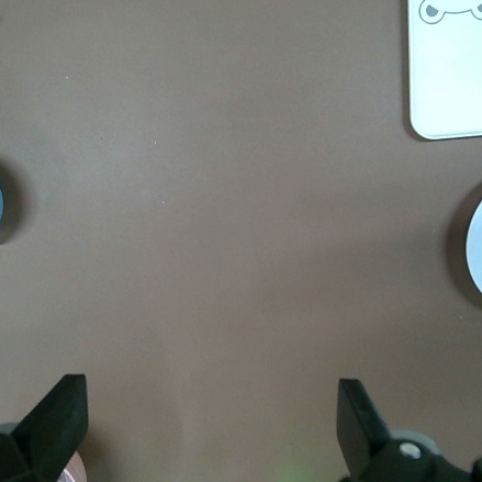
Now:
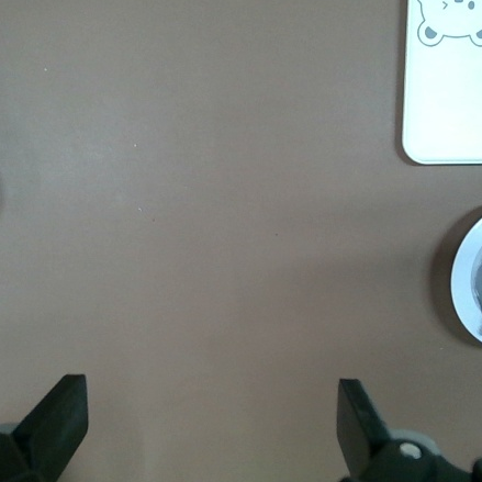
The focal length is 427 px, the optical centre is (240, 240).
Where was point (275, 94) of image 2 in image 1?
[284, 84]
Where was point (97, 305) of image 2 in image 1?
[130, 295]
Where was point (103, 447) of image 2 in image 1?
[145, 427]
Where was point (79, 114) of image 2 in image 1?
[101, 117]
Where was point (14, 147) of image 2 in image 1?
[44, 153]
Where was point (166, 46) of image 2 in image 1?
[177, 46]
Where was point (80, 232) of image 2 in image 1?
[110, 227]
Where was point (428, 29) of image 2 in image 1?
[429, 7]
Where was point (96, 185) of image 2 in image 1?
[121, 182]
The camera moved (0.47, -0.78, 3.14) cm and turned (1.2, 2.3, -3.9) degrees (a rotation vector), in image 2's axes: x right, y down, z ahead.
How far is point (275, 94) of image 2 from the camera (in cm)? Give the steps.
In image 1: (284, 84)
Lens distortion: small
With the camera's turn undone = (284, 84) rotated by (-1.2, -2.3, 3.9) degrees = (277, 97)
Parallax in y = 97 − 94 = 3 px, too small to triangulate
Depth by eye ≈ 56.5 cm
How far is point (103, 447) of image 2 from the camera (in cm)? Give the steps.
In image 1: (145, 427)
Lens distortion: small
With the camera's turn undone = (145, 427) rotated by (-1.2, -2.3, 3.9) degrees = (113, 432)
Parallax in y = 432 − 447 = -15 px
Pixels from centre = 432 − 240 = 192 px
Depth = (focal length × move down − pixels from centre × move ahead) / parallax = (427 × (-0.78) − 192 × 3.14) / (-15) = (-333.06 − 602.88) / (-15) = -935.94 / (-15) = 62.4 cm
